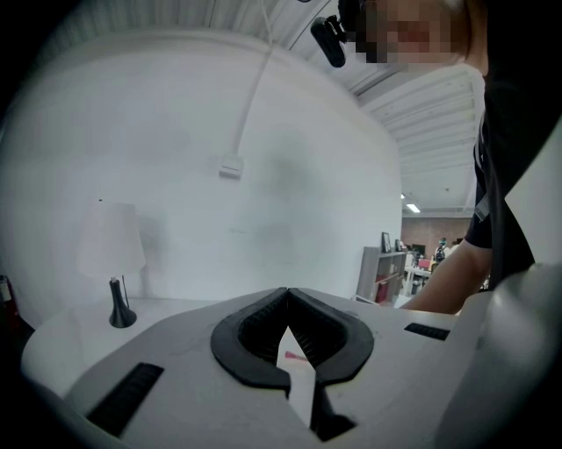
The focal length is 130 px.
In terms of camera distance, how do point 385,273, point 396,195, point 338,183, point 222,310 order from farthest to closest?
point 396,195 > point 385,273 > point 338,183 > point 222,310

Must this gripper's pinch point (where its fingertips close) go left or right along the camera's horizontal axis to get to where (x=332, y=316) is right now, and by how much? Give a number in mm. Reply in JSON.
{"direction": "right", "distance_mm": 19}

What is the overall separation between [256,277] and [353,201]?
2.664ft

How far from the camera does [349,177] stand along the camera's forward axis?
0.872 metres

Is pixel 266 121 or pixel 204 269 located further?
pixel 266 121

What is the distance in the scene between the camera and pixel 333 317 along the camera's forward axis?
64 mm

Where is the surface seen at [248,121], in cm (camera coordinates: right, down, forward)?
(-17.3, -50.0, 54.5)

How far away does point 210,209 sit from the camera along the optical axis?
1.614 feet

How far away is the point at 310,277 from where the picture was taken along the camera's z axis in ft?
2.375

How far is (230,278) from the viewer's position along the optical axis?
0.530 m

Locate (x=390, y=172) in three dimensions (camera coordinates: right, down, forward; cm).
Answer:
(124.1, -60.1, 125.9)

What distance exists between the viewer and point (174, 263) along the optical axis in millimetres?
427

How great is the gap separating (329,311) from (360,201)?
1.057 m

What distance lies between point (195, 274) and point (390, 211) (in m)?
1.734

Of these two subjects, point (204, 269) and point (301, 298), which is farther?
point (204, 269)

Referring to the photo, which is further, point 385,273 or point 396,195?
point 396,195

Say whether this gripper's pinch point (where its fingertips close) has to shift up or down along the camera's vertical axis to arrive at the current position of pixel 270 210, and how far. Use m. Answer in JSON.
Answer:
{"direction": "up", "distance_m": 0.111}

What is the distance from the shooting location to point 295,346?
0.317 meters

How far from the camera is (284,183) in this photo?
64.1 cm

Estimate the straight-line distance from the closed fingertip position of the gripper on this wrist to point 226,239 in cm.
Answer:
48.3

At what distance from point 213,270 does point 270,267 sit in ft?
0.845

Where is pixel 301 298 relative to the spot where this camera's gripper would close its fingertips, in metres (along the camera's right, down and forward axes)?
(0.005, 0.001, -0.022)

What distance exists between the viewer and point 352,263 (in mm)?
905

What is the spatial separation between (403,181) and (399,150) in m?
1.196

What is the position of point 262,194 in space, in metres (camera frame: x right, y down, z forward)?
(-0.097, -0.133, 0.592)

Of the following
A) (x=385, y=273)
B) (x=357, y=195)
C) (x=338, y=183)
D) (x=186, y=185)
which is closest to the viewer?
(x=186, y=185)

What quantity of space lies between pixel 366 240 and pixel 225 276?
1043 millimetres
